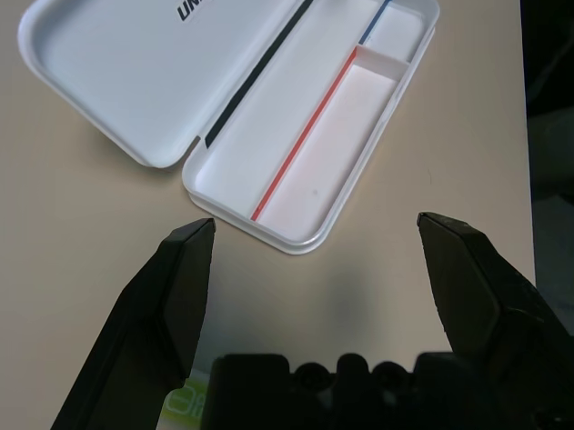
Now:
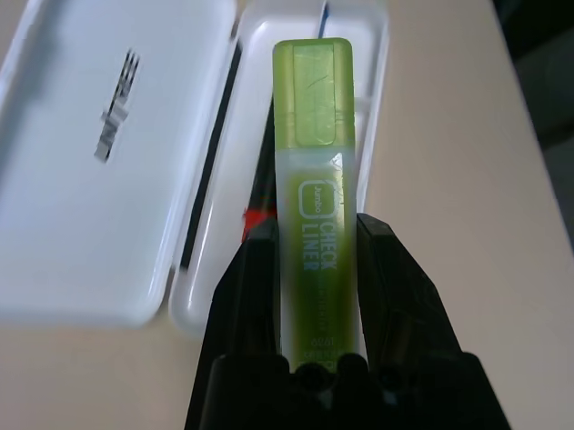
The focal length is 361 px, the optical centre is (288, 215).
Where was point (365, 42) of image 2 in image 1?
[414, 27]
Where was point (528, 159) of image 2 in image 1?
[521, 151]
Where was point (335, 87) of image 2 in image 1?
out of view
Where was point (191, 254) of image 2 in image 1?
[217, 135]
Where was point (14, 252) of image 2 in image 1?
[90, 41]
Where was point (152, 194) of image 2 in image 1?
[205, 69]
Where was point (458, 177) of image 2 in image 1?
[461, 147]
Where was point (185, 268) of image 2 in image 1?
[207, 143]
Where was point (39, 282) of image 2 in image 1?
[97, 79]
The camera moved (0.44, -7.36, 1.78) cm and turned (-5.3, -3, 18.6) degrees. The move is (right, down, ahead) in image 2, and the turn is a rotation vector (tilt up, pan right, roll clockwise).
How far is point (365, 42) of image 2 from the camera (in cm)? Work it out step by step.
Match in image 1: (414, 27)
Lens distortion: small
With the camera's turn undone = (414, 27) rotated by (5.3, 3, -18.6) degrees = (366, -57)
Shift in y = -57 - 42 = -99 px
Pixels from centre = -57 - 215 = -272 px
Depth = (focal length * move down - pixels from centre * move ahead) / shift = (361 * (-7.36) - (-272) * 1.78) / (-99) = (-2656.96 - (-484.16)) / (-99) = -2172.8 / (-99) = 21.9 cm
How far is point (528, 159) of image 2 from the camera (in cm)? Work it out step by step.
Match in image 1: (521, 151)
Lens distortion: small
With the camera's turn undone = (521, 151) rotated by (5.3, 3, -18.6) degrees = (515, 34)
Shift in y = 34 - 159 = -125 px
Pixels from centre = 34 - 215 = -181 px
Depth = (focal length * move down - pixels from centre * move ahead) / shift = (361 * (-7.36) - (-181) * 1.78) / (-125) = (-2656.96 - (-322.18)) / (-125) = -2334.78 / (-125) = 18.7 cm
